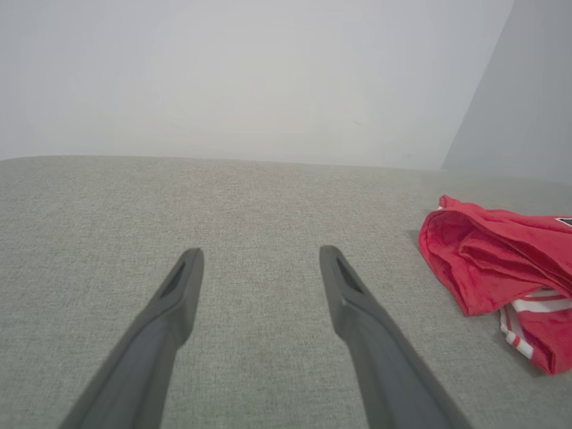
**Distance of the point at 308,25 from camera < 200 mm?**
no

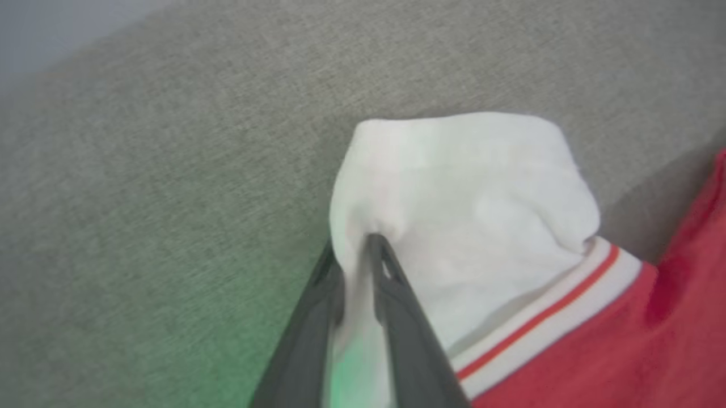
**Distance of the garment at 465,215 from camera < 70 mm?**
no

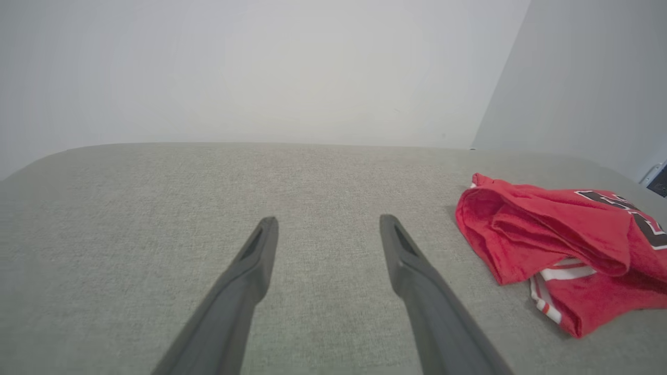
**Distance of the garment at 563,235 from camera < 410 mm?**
yes

